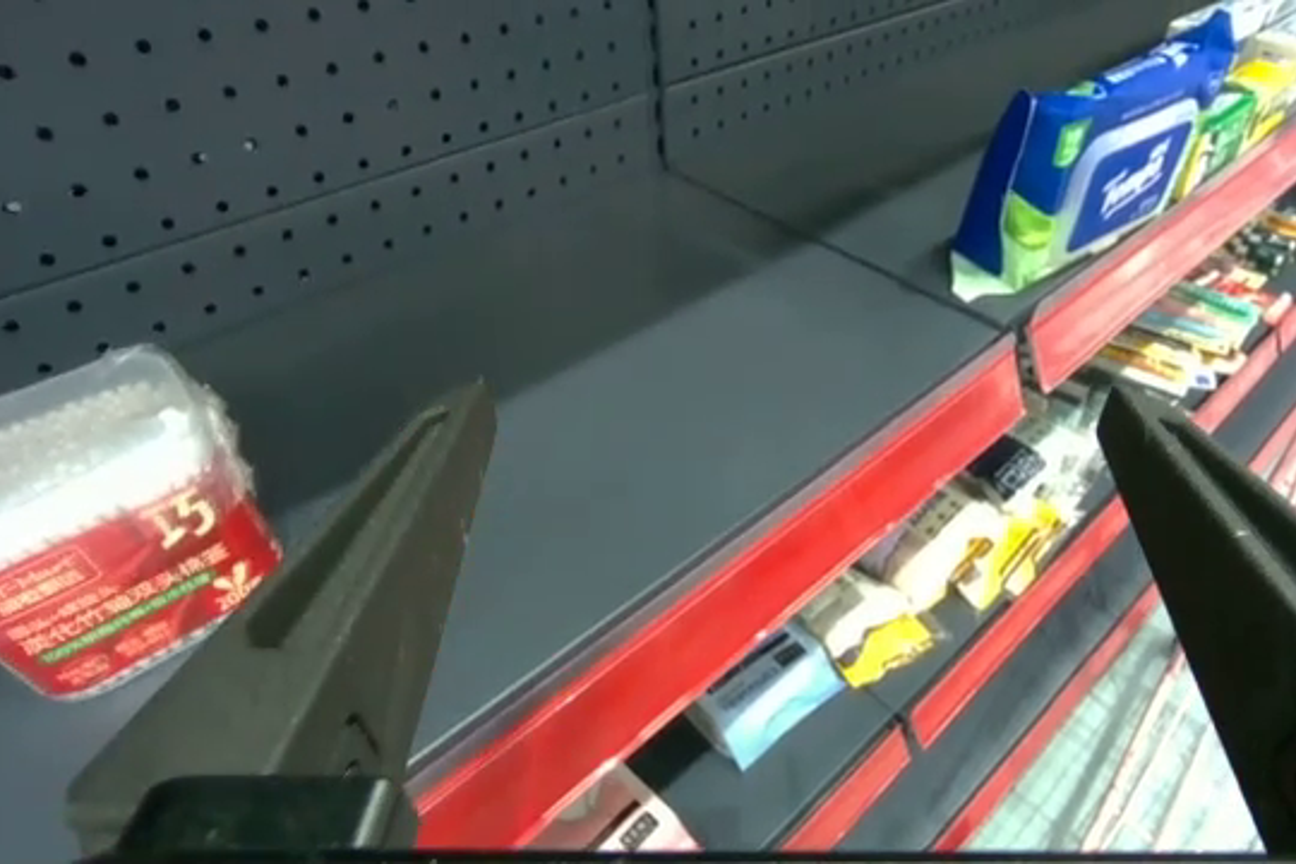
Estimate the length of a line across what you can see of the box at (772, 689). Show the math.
True size ≈ 12.7 cm
Edges: (711, 740), (822, 649)
Size in the image = √((822 − 711)² + (740 − 649)²) = 144 px
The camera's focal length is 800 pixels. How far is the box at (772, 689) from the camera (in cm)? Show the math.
Depth = focal length × true size / size in the image = 800 × 12.7 / 144 = 70.6 cm
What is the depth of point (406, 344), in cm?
43.5
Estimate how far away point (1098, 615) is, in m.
1.213
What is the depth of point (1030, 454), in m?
0.816
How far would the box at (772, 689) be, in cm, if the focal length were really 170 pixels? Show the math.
Depth = focal length × true size / size in the image = 170 × 12.7 / 144 = 15.0 cm
